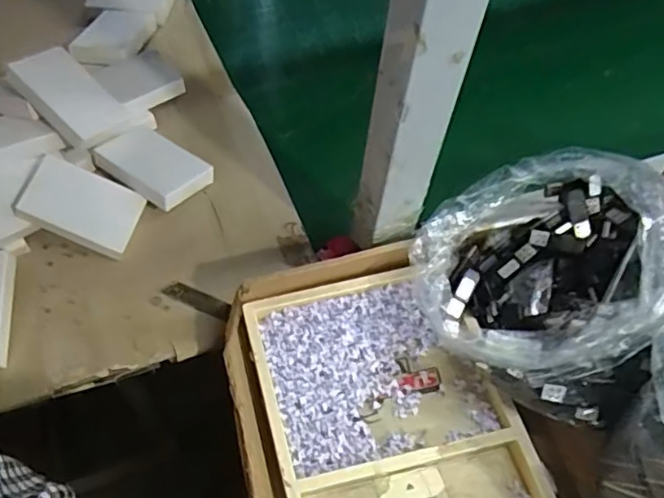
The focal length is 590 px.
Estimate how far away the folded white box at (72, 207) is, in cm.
59.1
